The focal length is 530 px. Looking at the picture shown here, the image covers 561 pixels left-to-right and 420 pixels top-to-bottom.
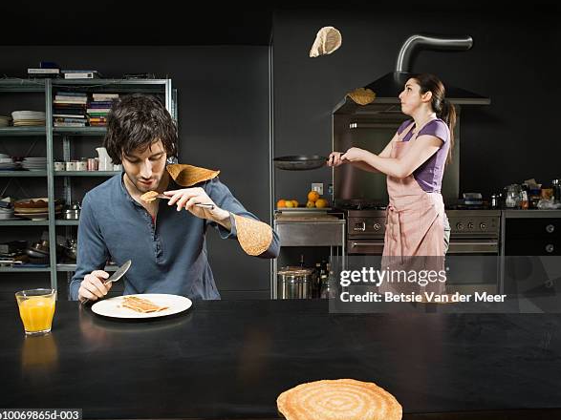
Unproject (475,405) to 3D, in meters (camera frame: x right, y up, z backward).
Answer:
(0.30, -0.30, -0.82)

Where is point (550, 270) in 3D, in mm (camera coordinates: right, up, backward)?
(2105, -474, -4121)

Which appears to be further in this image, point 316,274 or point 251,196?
point 251,196

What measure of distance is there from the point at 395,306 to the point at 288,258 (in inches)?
106

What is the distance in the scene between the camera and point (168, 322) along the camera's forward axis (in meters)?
1.31

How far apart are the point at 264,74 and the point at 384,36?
124 centimetres

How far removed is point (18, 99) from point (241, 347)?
15.7 feet

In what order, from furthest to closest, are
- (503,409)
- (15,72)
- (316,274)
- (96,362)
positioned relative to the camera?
1. (15,72)
2. (316,274)
3. (96,362)
4. (503,409)

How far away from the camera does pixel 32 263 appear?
15.1 ft

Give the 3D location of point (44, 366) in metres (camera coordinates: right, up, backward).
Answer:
(-0.45, -0.29, -0.99)

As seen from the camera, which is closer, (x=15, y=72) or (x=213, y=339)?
(x=213, y=339)

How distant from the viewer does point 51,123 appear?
4452mm

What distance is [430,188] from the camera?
3378mm

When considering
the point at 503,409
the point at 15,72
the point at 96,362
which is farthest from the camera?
the point at 15,72

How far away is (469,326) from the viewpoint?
127 cm

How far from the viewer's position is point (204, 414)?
0.78 meters

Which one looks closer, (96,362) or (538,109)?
(96,362)

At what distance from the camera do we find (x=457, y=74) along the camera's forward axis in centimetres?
456

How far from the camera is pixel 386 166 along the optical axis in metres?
3.45

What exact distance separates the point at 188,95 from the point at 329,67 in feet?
4.83

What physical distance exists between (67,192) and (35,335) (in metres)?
4.06

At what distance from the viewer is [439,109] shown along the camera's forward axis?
3.52 meters

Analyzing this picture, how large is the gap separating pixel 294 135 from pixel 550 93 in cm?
229
